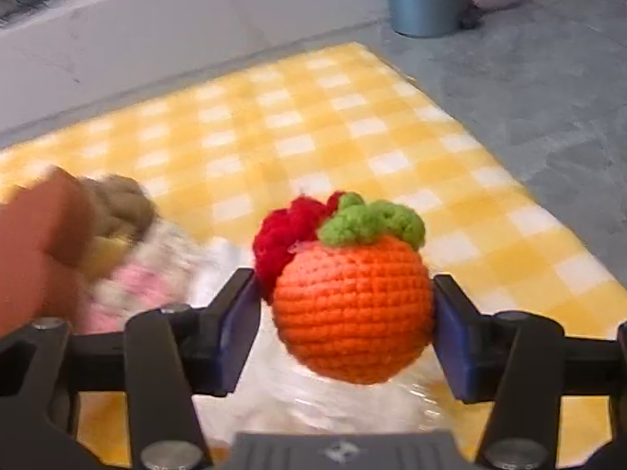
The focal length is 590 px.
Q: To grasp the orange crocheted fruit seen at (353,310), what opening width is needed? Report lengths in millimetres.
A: Approx. 32mm.
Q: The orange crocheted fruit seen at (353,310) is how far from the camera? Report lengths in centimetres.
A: Approx. 11cm.
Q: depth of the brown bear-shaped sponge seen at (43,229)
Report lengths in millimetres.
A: Approx. 265mm.
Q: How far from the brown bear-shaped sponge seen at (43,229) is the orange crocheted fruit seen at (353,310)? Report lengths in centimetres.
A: Approx. 22cm.
